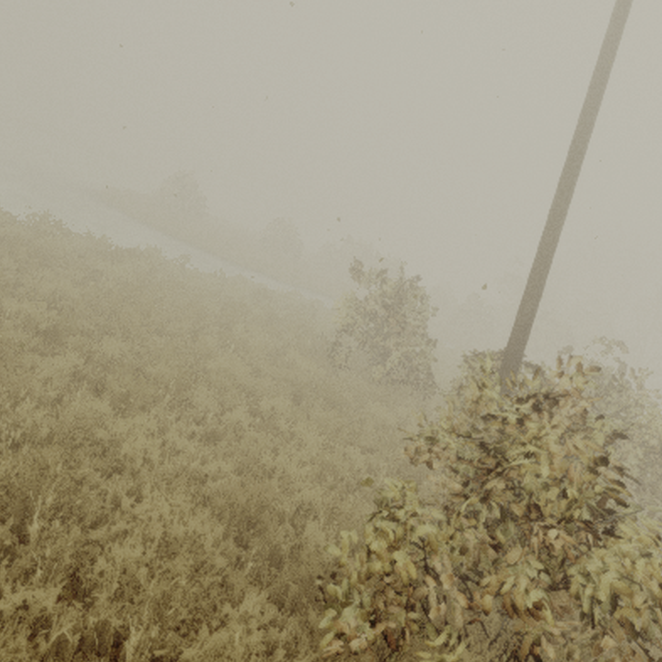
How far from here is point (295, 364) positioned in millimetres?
10835

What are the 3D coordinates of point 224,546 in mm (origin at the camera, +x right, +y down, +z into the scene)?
(-953, 2000, 5176)

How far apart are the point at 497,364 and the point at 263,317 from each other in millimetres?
6975

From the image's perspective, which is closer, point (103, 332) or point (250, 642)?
point (250, 642)

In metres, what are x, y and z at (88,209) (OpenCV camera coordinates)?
(-9.88, -5.04, 23.37)

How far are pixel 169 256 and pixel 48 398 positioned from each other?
1500cm

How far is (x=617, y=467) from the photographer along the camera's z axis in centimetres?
414

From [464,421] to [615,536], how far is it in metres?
1.64

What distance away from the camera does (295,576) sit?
4715 mm

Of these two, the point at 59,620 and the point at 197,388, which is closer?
the point at 59,620

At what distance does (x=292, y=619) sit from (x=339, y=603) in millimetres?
626

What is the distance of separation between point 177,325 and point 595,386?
809 cm

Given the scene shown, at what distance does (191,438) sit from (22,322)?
2921mm

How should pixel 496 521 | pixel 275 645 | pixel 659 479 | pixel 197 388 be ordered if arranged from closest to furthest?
pixel 275 645 < pixel 496 521 < pixel 197 388 < pixel 659 479

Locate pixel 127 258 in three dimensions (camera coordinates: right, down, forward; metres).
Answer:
(-4.93, -1.79, 13.83)

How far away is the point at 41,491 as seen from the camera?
4.69 meters

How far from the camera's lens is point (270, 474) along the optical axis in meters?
6.78

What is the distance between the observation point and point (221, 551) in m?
5.08

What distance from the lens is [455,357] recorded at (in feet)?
66.3

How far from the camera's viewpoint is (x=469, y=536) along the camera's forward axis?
412 cm

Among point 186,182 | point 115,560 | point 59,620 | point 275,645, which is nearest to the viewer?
point 59,620

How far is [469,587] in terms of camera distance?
5320 mm

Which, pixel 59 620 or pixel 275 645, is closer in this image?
pixel 59 620
